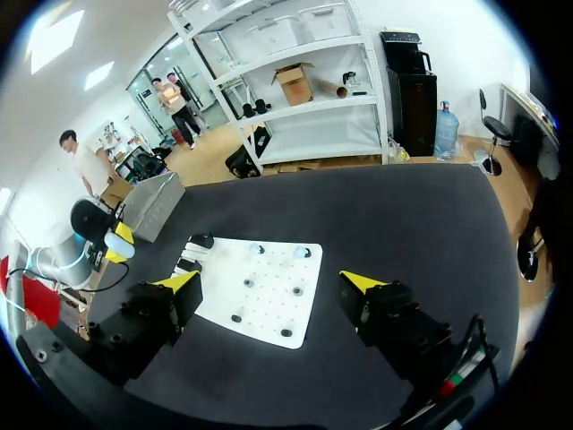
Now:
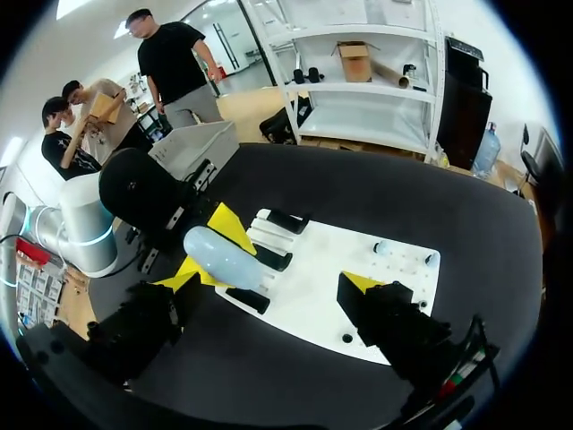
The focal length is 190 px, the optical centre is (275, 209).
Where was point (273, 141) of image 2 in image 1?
[238, 175]
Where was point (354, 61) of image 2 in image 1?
[293, 84]
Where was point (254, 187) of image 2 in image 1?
[190, 222]
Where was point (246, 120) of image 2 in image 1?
[216, 158]
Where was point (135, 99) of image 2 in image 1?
[111, 149]
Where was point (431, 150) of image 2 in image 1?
[386, 149]
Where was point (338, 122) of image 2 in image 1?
[294, 144]
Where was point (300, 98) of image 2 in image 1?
[259, 128]
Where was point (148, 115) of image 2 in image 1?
[124, 164]
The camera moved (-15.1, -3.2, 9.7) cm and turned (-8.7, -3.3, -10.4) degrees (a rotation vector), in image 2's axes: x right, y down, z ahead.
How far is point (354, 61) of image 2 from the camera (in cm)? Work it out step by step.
Same point in image 1: (293, 84)
Lens distortion: too large to triangulate
Depth ≈ 82.8 cm
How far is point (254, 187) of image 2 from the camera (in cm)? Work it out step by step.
Same point in image 1: (190, 222)
Lens distortion: too large to triangulate
Depth ≈ 36.8 cm
